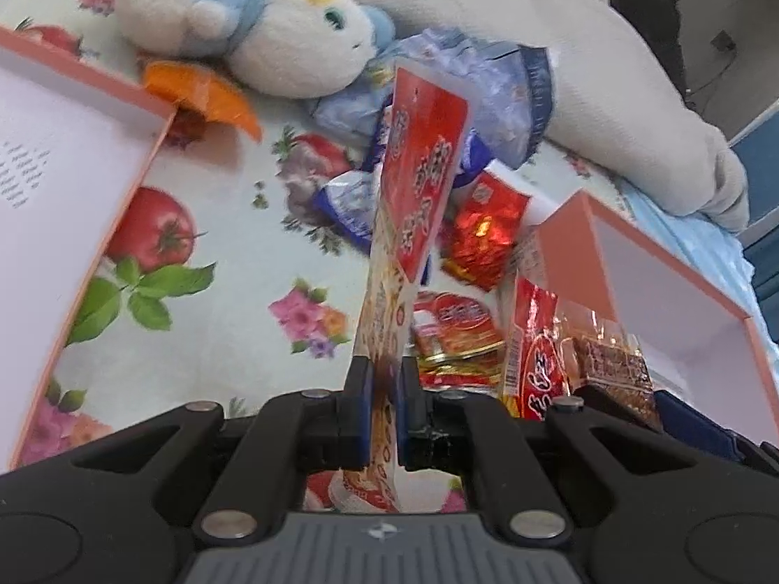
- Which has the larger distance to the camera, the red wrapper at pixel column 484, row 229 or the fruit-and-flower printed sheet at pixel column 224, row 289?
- the red wrapper
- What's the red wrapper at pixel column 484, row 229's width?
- about 0.059 m
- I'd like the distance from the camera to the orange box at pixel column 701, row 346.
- about 0.560 m
